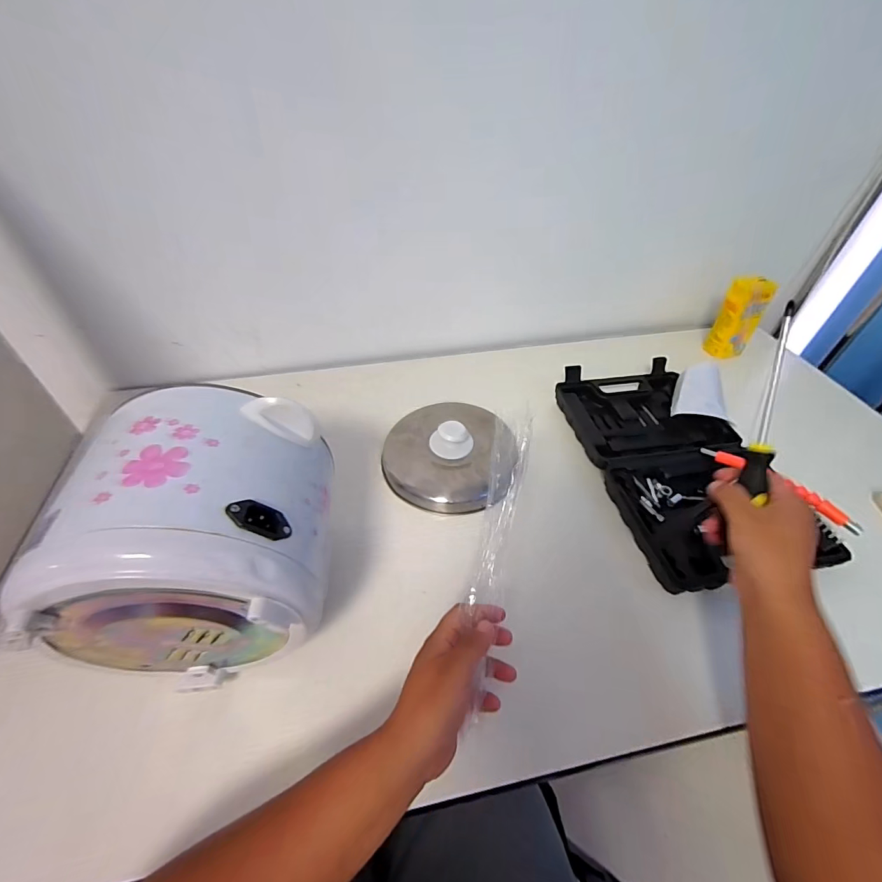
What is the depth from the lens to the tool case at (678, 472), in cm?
55.0
